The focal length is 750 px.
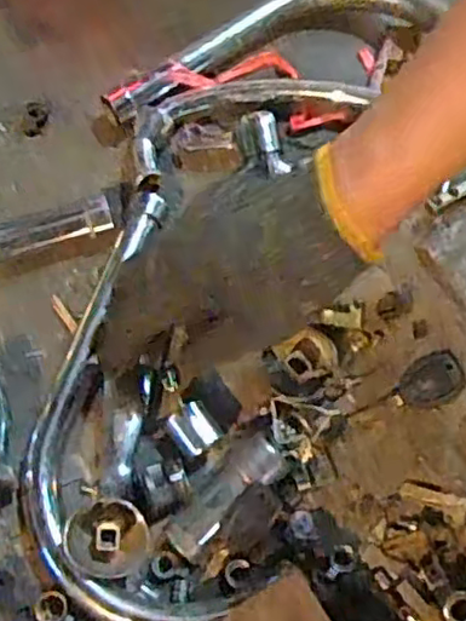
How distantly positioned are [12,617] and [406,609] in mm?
228

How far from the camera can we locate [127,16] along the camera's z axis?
59.0cm

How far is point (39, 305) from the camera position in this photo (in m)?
0.513

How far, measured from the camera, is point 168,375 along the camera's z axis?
19.03 inches

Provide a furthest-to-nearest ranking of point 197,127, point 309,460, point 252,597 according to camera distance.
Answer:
point 197,127 → point 309,460 → point 252,597

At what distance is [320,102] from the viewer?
21.00 inches

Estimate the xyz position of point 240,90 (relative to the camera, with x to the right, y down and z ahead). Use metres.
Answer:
(0.005, -0.153, 0.534)

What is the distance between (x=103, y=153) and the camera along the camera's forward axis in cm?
54.3

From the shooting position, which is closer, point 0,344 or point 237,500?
point 237,500

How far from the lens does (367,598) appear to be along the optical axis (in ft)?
1.441

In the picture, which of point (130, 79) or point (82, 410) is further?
point (130, 79)

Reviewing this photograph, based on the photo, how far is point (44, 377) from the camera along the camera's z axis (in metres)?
0.498

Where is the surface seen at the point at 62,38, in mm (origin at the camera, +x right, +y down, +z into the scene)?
(-130, -206, 580)

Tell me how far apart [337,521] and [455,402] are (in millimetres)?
104

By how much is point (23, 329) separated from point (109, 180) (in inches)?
4.82

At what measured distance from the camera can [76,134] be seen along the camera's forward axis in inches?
21.69

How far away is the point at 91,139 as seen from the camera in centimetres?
54.7

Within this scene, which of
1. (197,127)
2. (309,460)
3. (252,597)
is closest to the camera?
(252,597)

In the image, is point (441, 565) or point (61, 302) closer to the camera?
point (441, 565)

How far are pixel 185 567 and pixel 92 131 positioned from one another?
30.8 cm

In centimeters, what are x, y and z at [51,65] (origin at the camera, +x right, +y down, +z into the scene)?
(-13.6, -18.2, 57.0)

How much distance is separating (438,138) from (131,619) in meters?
0.299

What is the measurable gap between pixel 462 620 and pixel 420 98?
0.283 metres
